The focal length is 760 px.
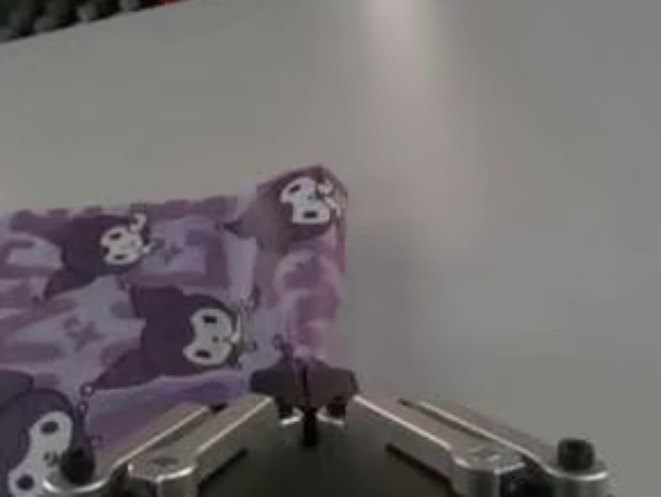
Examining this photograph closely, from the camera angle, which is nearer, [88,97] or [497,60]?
[497,60]

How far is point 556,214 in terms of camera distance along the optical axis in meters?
0.28

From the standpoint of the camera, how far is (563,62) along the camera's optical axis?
348 mm

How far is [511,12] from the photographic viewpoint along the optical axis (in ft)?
1.28

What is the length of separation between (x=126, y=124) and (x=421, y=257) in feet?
0.65

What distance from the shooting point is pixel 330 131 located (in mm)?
350

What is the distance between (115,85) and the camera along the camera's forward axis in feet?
1.42

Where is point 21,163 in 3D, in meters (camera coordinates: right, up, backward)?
(-0.165, 0.045, -0.394)

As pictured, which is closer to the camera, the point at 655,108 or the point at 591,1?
the point at 655,108

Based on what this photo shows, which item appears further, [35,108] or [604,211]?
[35,108]

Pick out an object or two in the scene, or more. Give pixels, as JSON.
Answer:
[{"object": "shirt", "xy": [92, 360]}]

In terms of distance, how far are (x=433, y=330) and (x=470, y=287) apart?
22 millimetres

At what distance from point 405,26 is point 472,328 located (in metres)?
0.21

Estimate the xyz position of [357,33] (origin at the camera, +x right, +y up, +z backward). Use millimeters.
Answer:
(14, 117, -412)

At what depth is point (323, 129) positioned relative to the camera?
1.157 feet

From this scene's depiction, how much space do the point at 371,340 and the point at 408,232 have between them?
0.05m

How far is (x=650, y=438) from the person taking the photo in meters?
0.21

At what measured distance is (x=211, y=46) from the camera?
438 mm
